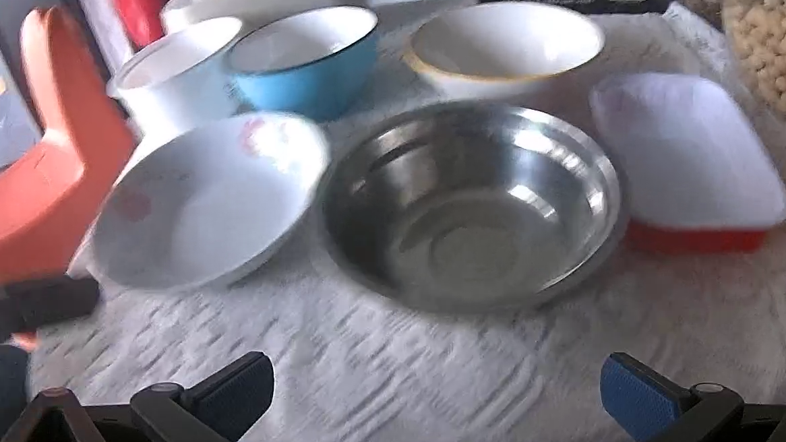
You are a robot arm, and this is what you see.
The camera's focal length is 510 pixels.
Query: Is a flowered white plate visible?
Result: yes
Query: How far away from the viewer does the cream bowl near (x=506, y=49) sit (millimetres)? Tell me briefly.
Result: Roughly 420mm from the viewpoint.
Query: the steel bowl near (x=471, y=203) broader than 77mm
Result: yes
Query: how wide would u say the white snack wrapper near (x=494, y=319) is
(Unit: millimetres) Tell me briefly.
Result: The camera can't see the white snack wrapper from here.
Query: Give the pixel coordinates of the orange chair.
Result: (x=46, y=161)
